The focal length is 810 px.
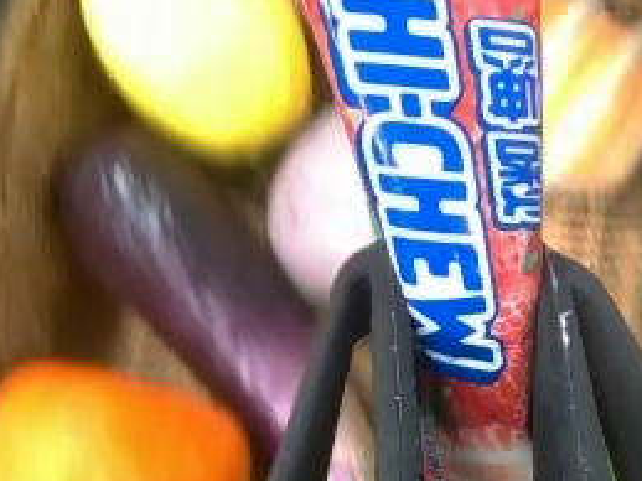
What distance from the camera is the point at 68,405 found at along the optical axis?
0.667 feet

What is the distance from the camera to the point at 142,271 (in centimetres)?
24.0

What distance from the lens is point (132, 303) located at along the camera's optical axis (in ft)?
0.811

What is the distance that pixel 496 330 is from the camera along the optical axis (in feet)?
0.373

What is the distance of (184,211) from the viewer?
240 millimetres

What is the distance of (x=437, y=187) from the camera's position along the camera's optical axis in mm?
108

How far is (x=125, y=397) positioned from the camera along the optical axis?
0.206m

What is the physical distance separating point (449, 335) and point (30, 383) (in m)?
0.135

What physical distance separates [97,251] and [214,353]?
2.04 inches

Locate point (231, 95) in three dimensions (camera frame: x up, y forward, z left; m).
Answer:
(0.043, 0.249, 0.026)

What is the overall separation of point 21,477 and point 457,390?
0.128 metres

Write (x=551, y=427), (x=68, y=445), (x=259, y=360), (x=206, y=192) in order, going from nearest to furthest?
(x=551, y=427) < (x=68, y=445) < (x=259, y=360) < (x=206, y=192)

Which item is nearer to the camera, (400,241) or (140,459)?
(400,241)

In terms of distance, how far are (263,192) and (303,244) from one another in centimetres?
4.8

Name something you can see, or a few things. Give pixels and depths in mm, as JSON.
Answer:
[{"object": "stick", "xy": [427, 80], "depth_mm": 104}]

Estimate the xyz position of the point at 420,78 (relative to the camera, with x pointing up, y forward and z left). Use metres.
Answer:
(0.020, 0.104, -0.013)

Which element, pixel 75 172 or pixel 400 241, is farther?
pixel 75 172

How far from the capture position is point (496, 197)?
108 millimetres
